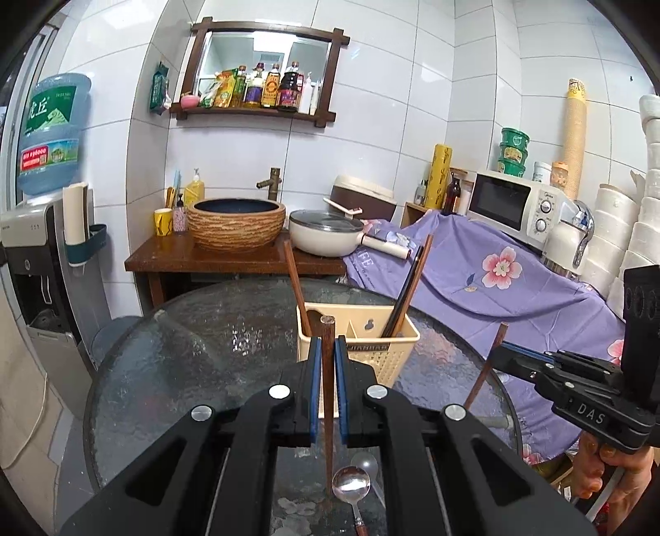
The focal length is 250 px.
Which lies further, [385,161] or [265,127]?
[385,161]

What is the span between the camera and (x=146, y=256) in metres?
0.719

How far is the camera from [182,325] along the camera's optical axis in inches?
18.12

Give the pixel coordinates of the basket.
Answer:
[358,332]

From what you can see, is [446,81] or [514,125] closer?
[514,125]

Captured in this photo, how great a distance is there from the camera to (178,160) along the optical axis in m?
0.958

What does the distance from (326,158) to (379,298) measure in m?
0.814

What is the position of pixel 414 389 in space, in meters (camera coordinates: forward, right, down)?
(0.406, 0.153, 0.199)

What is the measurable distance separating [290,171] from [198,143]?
1.596 ft

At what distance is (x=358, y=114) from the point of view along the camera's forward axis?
1093mm

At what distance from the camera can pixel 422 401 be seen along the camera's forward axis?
379mm

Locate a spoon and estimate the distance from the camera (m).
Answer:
[351, 483], 0.222 m

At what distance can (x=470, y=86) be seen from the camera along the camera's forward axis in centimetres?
96.0

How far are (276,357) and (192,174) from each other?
1026 mm

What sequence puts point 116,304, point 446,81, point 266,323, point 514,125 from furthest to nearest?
point 446,81
point 514,125
point 116,304
point 266,323

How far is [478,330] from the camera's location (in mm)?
719

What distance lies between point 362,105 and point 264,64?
54.2 centimetres

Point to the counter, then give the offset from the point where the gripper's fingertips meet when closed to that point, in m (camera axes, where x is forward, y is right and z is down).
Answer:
(198, 351), offset (0.279, -0.241, 0.100)

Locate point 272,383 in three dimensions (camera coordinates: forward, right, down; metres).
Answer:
(0.382, -0.093, 0.172)

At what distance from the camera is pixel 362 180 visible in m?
1.064
